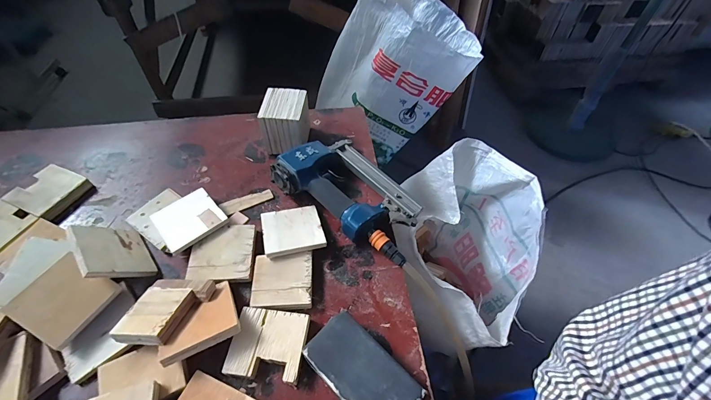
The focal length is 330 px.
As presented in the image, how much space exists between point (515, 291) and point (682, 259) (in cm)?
107.1

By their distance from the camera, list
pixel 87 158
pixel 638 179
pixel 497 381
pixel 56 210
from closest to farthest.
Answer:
pixel 56 210
pixel 87 158
pixel 497 381
pixel 638 179

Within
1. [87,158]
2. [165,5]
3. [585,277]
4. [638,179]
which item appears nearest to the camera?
[87,158]

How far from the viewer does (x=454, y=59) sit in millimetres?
891

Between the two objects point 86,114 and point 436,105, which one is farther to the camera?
point 86,114

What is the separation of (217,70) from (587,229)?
2.04m

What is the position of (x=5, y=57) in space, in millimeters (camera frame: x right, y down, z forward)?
(-1548, -631, 1455)

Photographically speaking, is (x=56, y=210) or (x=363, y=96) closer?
(x=56, y=210)

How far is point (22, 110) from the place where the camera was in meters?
1.50

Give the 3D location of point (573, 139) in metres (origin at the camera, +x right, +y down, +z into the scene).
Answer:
(1.040, -0.288, 1.566)

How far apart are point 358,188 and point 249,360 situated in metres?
0.32

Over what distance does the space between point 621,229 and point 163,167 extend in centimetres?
158.7

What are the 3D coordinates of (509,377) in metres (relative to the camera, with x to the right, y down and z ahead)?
(0.384, 0.443, 0.820)

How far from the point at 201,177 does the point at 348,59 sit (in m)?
0.68

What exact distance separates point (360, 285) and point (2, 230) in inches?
21.34

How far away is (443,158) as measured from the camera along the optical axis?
74.7 cm

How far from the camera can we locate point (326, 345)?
1.309 feet

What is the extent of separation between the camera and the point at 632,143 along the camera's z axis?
5.152ft

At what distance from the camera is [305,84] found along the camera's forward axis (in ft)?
4.89

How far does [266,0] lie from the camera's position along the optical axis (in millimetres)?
1211

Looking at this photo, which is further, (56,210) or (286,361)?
(56,210)

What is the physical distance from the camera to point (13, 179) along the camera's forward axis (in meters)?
0.58

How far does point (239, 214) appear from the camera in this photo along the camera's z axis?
54.9cm
